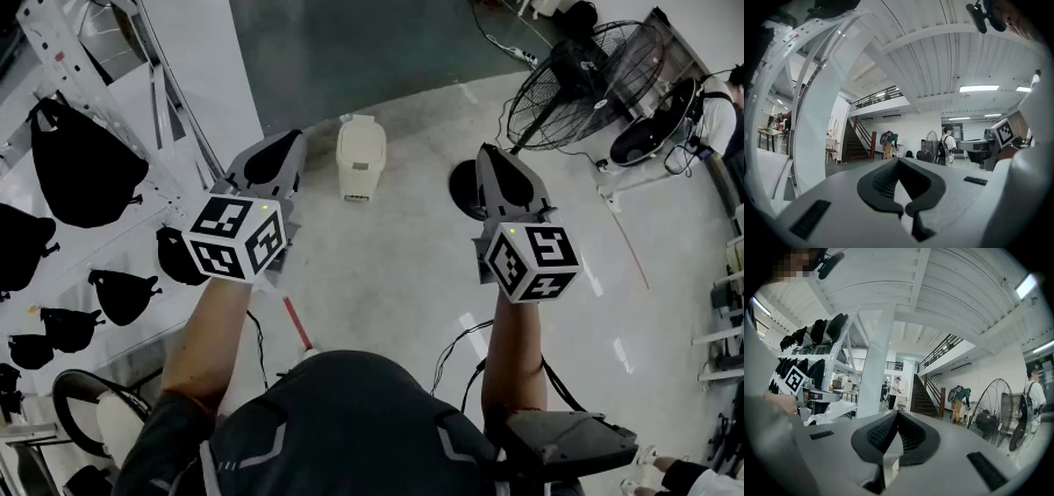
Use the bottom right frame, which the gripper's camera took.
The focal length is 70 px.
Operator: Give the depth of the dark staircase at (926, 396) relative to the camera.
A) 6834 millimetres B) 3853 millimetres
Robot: B) 3853 millimetres
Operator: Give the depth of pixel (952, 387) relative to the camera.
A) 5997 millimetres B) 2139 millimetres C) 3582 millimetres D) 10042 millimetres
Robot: C) 3582 millimetres
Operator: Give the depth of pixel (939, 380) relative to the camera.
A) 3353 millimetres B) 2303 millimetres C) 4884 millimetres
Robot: C) 4884 millimetres
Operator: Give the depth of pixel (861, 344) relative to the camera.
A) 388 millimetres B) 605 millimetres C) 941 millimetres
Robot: C) 941 millimetres
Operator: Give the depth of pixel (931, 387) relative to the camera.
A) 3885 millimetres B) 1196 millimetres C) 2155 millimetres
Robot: A) 3885 millimetres
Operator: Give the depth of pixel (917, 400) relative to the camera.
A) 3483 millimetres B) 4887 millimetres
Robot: A) 3483 millimetres
